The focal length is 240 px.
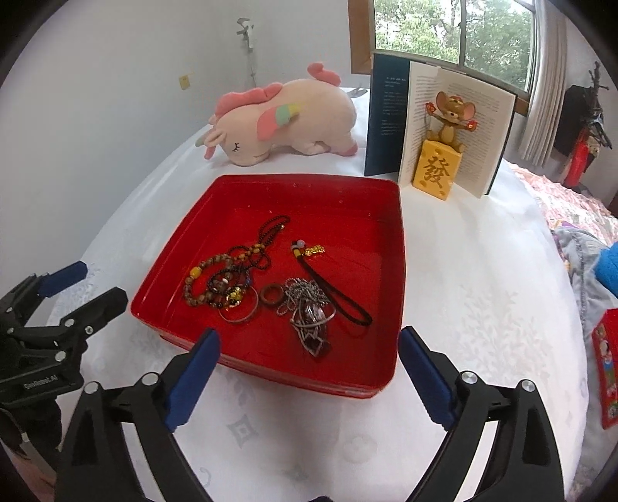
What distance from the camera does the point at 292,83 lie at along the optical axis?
35.0 cm

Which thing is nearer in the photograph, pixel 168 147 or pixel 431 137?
pixel 431 137

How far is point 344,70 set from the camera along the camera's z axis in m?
1.260

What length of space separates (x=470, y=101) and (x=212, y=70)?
1.729m

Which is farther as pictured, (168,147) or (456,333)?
(168,147)

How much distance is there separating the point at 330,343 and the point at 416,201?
25.8 centimetres

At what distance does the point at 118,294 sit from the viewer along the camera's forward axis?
0.115 metres

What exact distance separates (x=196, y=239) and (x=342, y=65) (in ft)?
5.560

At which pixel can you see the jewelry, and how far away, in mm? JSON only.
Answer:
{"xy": [270, 290], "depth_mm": 264}

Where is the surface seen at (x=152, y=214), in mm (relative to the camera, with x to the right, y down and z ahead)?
(-318, -97, 397)

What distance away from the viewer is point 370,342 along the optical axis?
217mm

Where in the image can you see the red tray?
(386,270)

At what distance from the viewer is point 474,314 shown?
21.4cm

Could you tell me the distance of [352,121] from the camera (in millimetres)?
382

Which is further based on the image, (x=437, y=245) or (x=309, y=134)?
(x=309, y=134)

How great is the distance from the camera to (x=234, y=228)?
33.6cm

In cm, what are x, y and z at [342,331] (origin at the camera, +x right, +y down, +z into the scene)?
(3.3, 6.8, 22.7)

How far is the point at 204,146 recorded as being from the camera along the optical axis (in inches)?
22.16

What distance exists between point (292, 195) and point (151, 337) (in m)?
0.266
